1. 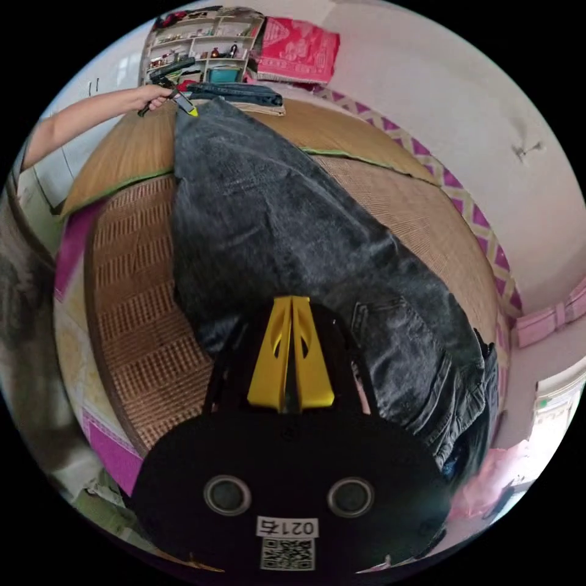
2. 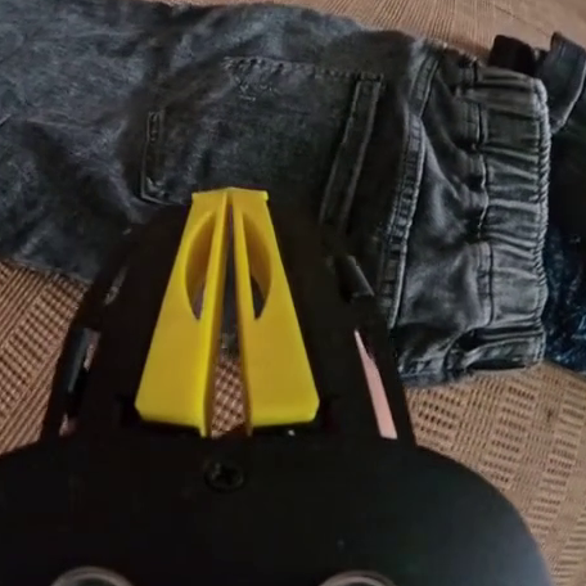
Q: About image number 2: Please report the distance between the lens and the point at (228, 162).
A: 31.4 centimetres.
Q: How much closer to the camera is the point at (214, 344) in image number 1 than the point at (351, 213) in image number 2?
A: 10.5 centimetres.
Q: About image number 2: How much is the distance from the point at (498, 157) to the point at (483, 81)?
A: 7.9 centimetres.
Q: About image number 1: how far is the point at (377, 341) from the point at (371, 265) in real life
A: 16.7 centimetres.
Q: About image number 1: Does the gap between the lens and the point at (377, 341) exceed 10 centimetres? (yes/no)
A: Yes.
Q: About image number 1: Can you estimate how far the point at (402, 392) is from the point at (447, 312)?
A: 22.6 centimetres.
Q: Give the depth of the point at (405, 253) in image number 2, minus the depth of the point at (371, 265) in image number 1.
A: -6.4 centimetres.
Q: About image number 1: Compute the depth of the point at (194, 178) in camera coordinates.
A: 28.3 centimetres.
